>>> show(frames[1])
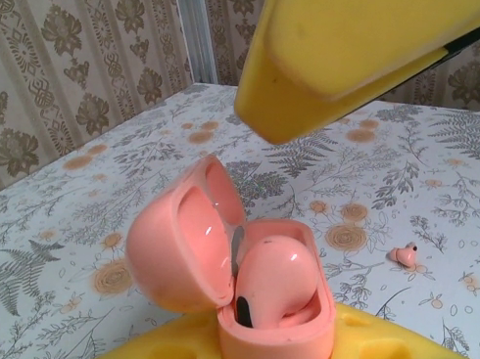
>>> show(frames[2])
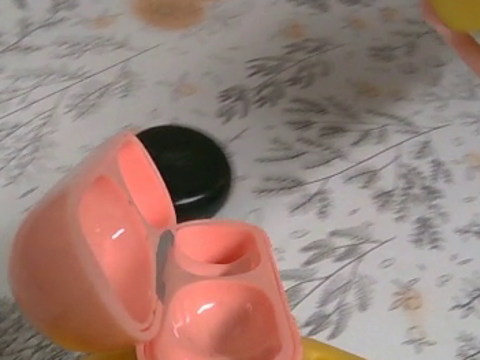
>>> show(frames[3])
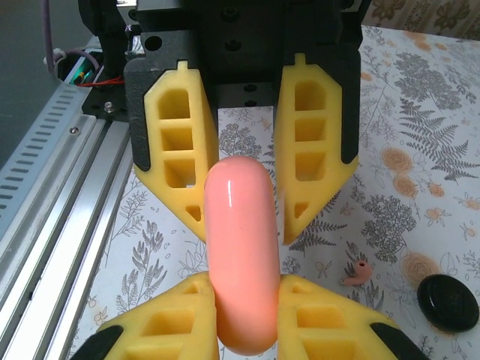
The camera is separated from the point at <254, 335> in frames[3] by 77 mm.
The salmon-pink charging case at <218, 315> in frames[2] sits 75 mm from the camera.
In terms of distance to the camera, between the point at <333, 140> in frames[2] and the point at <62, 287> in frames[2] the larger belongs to the point at <333, 140> in frames[2].
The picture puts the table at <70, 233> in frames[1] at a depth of 429 mm.
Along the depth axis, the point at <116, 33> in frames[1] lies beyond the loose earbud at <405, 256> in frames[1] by 366 mm.
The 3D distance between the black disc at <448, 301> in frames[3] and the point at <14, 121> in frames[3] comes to 493 mm.
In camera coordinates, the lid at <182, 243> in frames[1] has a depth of 58 mm.
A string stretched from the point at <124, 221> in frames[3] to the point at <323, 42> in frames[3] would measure 252 mm.
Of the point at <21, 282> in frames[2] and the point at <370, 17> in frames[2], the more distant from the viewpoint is the point at <370, 17> in frames[2].
